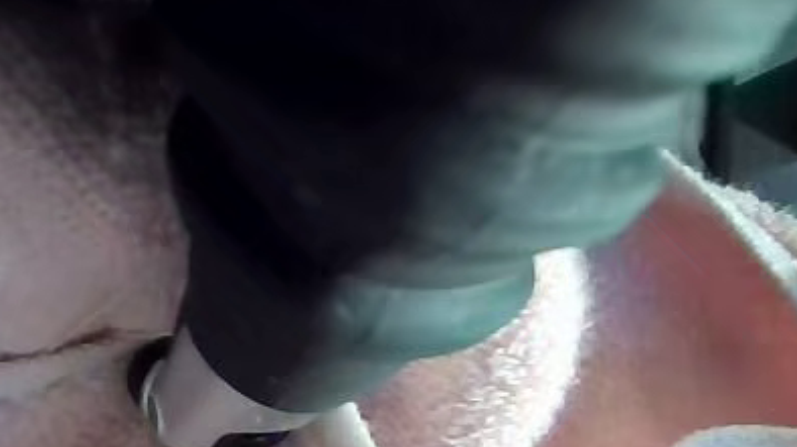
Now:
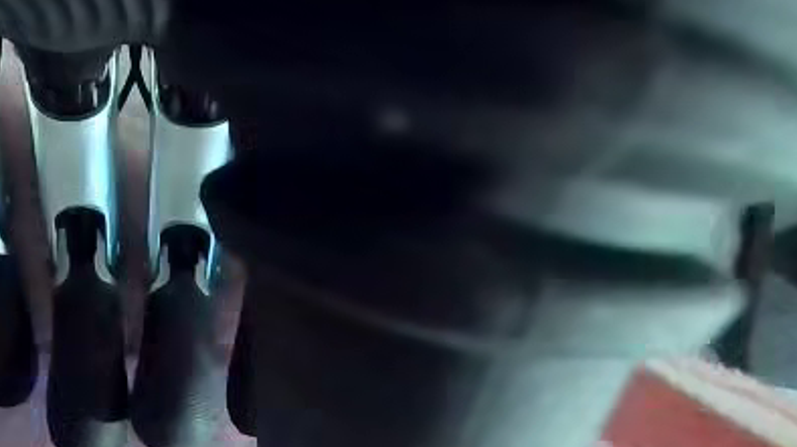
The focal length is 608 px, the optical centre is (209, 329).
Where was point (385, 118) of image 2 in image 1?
on the gripper
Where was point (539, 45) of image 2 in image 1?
on the gripper
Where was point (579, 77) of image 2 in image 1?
on the gripper
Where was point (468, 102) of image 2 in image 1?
on the gripper
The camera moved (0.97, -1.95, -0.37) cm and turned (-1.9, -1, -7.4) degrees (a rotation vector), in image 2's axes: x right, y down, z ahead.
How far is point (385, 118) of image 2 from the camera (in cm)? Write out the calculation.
Match in image 1: it moves with the camera, so can't triangulate
Depth ≈ 5.3 cm
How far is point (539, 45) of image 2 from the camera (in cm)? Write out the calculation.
Match in image 1: it moves with the camera, so can't triangulate
Depth ≈ 4.7 cm
